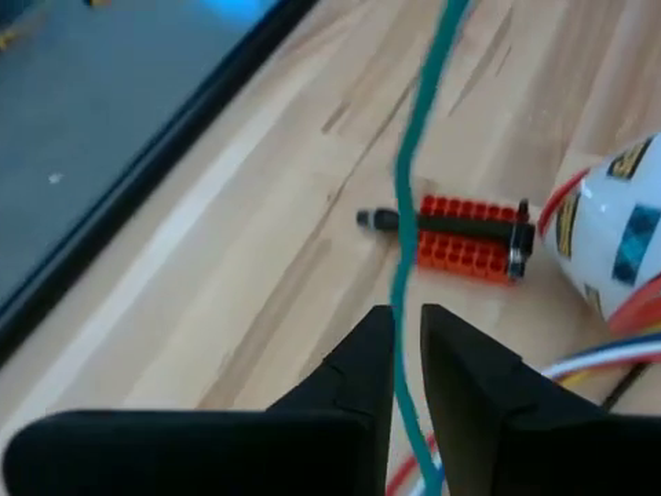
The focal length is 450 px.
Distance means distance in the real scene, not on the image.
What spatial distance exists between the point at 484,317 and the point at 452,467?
17.7cm

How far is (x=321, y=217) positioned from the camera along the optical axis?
1.006 feet

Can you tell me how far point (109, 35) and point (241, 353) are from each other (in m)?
2.483

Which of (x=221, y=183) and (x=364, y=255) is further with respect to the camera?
(x=221, y=183)

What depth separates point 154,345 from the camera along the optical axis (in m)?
0.284

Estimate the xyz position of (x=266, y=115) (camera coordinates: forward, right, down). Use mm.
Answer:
(376, -53, -111)

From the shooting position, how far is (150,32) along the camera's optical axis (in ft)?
7.094

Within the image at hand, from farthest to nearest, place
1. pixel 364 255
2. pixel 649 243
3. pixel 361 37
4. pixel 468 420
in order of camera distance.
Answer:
1. pixel 361 37
2. pixel 364 255
3. pixel 649 243
4. pixel 468 420

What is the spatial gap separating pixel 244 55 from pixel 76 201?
1.476m

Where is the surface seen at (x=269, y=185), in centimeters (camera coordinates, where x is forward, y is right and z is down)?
(33.4, -4.5, -4.6)

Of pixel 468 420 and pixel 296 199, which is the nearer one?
pixel 468 420

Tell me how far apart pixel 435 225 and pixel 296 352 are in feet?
0.360

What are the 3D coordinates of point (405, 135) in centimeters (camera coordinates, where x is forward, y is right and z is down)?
(32.4, 5.5, -8.2)

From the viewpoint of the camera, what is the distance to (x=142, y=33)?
2.181 meters

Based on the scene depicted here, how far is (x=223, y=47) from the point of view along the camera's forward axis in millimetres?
1955

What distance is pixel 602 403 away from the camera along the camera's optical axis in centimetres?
20.5

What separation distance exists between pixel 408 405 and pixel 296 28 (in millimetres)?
366

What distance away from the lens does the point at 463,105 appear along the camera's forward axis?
33.2 centimetres

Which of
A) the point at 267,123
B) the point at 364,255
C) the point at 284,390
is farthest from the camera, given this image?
the point at 267,123

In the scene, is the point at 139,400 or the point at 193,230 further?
the point at 193,230

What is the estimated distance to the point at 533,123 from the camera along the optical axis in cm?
30.7

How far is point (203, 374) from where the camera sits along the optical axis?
0.266 metres

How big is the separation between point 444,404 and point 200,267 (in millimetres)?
251
